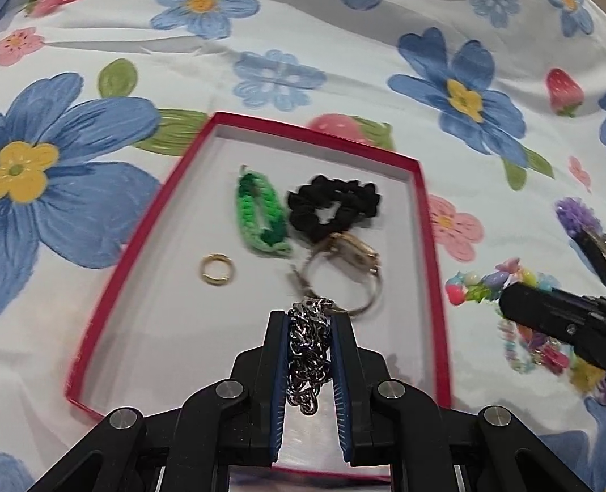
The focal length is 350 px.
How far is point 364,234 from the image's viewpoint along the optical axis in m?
0.29

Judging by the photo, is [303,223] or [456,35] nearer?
[303,223]

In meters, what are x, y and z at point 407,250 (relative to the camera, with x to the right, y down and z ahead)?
(0.089, 0.004, 0.290)

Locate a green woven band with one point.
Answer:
[262, 215]

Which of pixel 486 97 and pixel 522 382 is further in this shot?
pixel 486 97

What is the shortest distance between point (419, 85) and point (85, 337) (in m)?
0.52

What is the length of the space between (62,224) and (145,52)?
25.4 centimetres

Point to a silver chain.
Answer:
(304, 360)

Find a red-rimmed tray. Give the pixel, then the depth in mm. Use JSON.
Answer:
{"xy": [429, 258], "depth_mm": 262}

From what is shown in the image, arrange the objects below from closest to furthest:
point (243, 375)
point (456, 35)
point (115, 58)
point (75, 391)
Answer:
point (243, 375)
point (75, 391)
point (115, 58)
point (456, 35)

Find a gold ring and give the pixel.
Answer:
(216, 268)

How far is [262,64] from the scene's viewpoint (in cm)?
38.5

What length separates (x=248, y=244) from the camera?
0.26 metres

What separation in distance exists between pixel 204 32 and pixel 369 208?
0.31m

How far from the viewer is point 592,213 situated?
395mm

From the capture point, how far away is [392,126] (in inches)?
15.07

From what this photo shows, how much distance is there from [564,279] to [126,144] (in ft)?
1.58

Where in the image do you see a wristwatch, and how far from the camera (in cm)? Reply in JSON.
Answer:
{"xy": [347, 278], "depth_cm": 26.1}

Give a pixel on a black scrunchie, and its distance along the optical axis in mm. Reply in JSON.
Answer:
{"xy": [333, 207], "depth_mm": 284}

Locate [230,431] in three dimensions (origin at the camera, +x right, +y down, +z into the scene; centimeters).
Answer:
(-1.7, 4.3, 7.2)

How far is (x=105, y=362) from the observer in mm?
176

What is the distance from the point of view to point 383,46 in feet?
1.52

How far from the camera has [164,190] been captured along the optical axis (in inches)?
9.69
